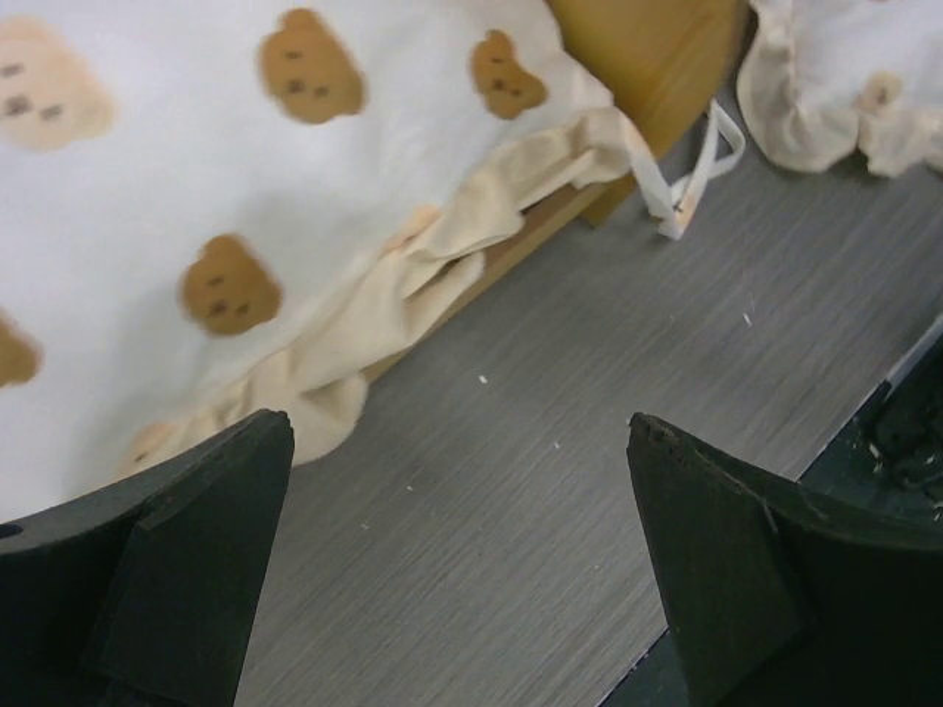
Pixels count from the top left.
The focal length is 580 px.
The cushion at (840, 80) — how far ahead of the fingertips along the approach axis in metres? No need to be exact.
About 0.29 meters
Is the cushion at (840, 80) positioned to the left or right of the gripper in this frame?
Right
